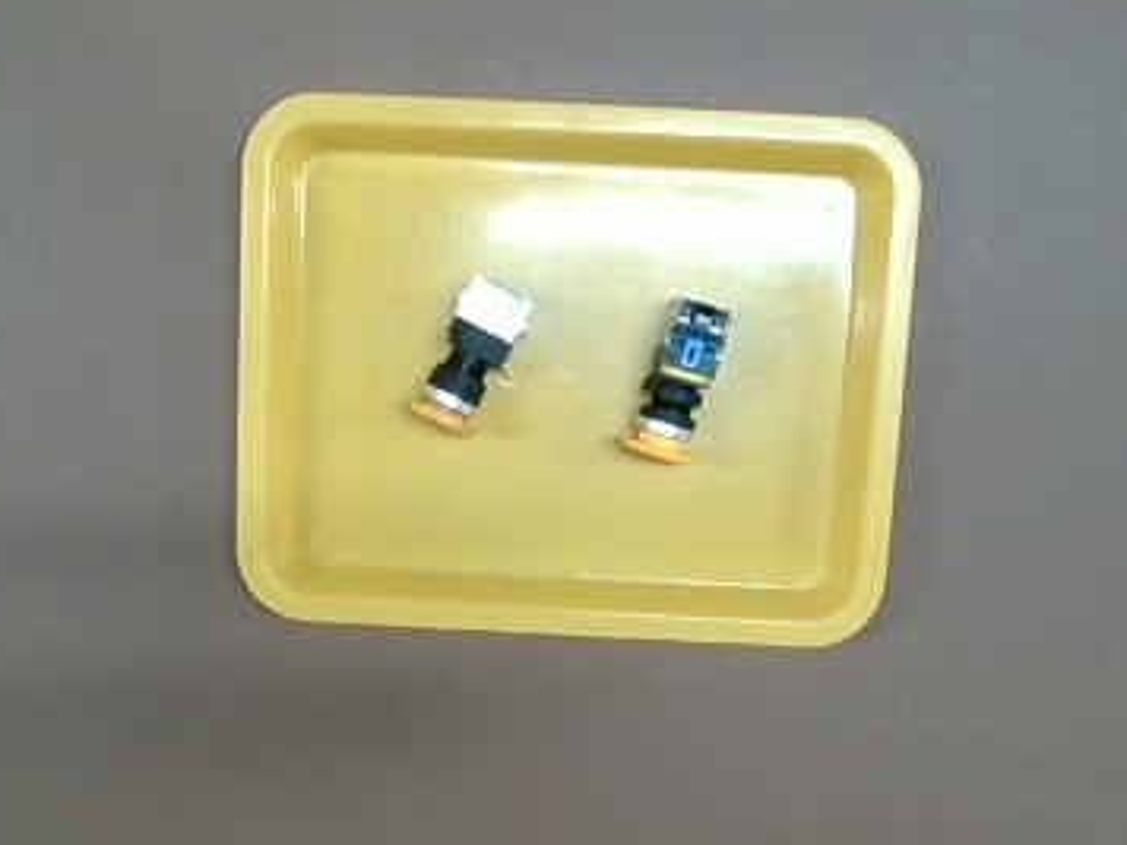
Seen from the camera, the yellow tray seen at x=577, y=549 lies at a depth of 0.657 m.
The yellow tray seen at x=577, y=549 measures 0.335 m across.
